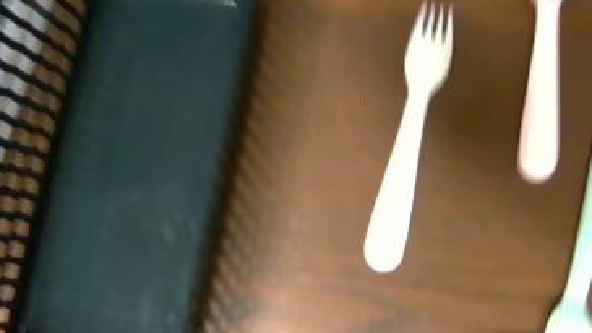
distance camera to the surface at x=308, y=163 (m): 0.314
depth to the surface at x=237, y=244 (m): 0.310
distance the surface at x=527, y=163 to the surface at x=237, y=244 (m): 0.175
the surface at x=180, y=168 z distance from camera (m): 0.317
the surface at x=490, y=151 distance from viewpoint (m): 0.306
the surface at x=527, y=163 camera depth (m): 0.300
